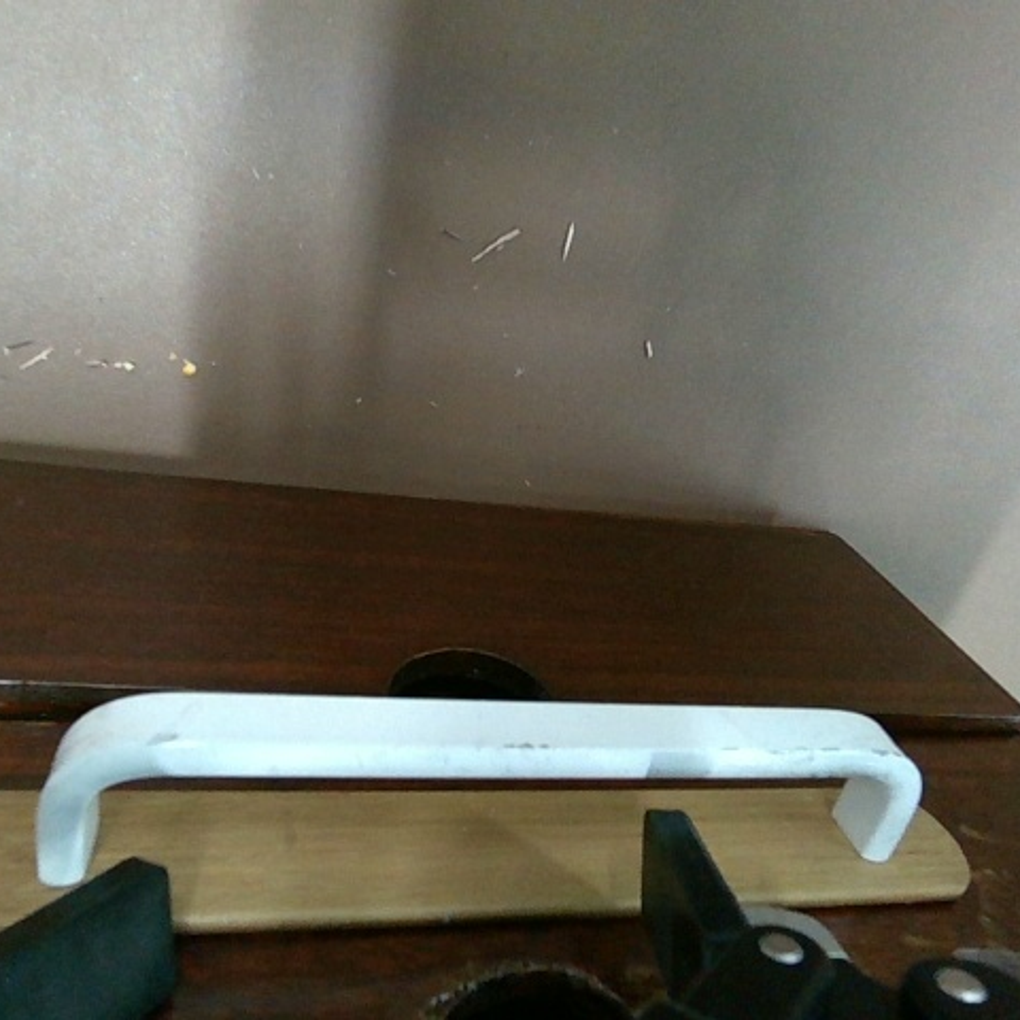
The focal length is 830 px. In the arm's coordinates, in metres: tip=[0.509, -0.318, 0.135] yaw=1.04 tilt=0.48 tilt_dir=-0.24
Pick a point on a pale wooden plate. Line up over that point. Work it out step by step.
Pale wooden plate: pixel (404, 851)
Where the gripper would land: (401, 830)
Gap right in the picture ≈ 0.000 m
Gap up in the picture ≈ 0.009 m (measured parallel to the ground, though from here the point appears below the landing spot)
Picture right, in the arm's axes = (cos(yaw), sin(yaw)) = (cos(1.04), sin(1.04)) = (0.506, 0.862)
Picture up, in the arm's axes = (-sin(yaw), cos(yaw)) = (-0.862, 0.506)
Move = gap right × picture right + gap up × picture up = 0.000 × (0.506, 0.862) + 0.009 × (-0.862, 0.506) = (-0.008, 0.005) m
New position = tip + move = (0.509, -0.318) + (-0.008, 0.005) = (0.501, -0.313) m
Length of the move = √((-0.008)² + 0.005²) = 0.009 m
Lined up already (within 0.02 m)? 0.009 < 0.02, so yes
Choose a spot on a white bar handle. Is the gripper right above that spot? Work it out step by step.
White bar handle: pixel (468, 740)
Where the gripper would land: (401, 830)
Gap right in the picture ≈ 0.013 m
Gap up in the picture ≈ 0.034 m
Picture right, in the arm's axes = (cos(yaw), sin(yaw)) = (cos(1.04), sin(1.04)) = (0.506, 0.862)
Picture up, in the arm's axes = (-sin(yaw), cos(yaw)) = (-0.862, 0.506)
Move = gap right × picture right + gap up × picture up = 0.013 × (0.506, 0.862) + 0.034 × (-0.862, 0.506) = (-0.023, 0.028) m
New position = tip + move = (0.509, -0.318) + (-0.023, 0.028) = (0.486, -0.290) m
Length of the move = √((-0.023)² + 0.028²) = 0.036 m
Lined up (within 0.02 m)? 0.036 ≥ 0.02, so no
